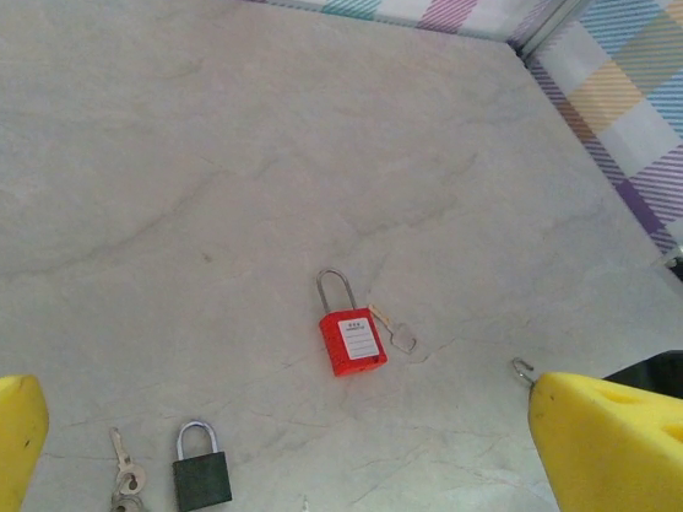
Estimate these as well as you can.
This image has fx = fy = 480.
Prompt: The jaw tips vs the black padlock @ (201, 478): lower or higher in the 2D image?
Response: Higher

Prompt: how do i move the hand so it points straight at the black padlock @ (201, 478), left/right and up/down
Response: Left by 5.0 cm, down by 19.3 cm

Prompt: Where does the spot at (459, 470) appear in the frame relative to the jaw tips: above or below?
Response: Below

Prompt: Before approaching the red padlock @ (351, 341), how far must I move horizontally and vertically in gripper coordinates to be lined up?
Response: Right by 5.1 cm, down by 17.1 cm

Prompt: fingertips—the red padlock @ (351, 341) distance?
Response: 28.3 cm

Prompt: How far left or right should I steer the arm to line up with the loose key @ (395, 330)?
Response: Right by 9.5 cm

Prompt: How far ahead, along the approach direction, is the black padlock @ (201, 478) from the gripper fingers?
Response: 12.2 cm

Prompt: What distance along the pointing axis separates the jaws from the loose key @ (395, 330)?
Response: 25.9 cm

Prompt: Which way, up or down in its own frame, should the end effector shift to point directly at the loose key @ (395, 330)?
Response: Down

